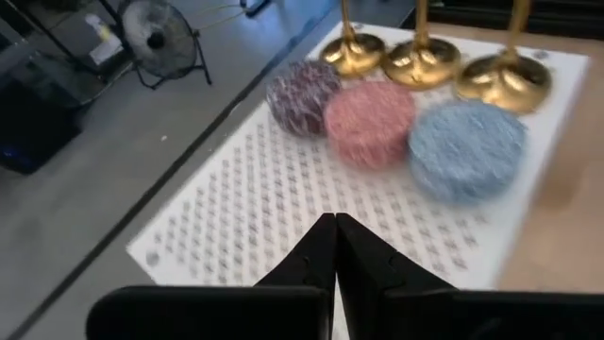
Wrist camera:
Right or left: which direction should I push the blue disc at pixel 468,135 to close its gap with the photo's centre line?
Left
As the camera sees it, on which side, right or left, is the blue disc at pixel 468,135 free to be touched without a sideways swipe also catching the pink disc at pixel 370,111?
Right
